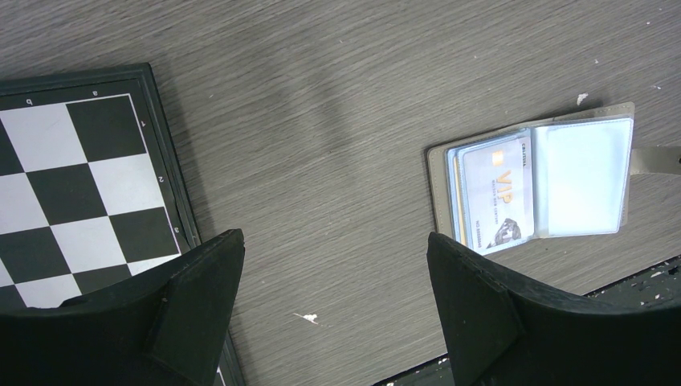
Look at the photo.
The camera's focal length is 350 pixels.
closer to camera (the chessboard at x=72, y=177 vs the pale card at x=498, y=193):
chessboard
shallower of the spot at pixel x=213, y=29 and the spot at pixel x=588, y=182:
spot at pixel x=213, y=29
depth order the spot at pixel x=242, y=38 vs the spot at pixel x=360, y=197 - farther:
spot at pixel x=360, y=197
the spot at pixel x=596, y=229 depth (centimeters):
27.6
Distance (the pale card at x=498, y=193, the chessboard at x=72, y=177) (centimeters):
29.5
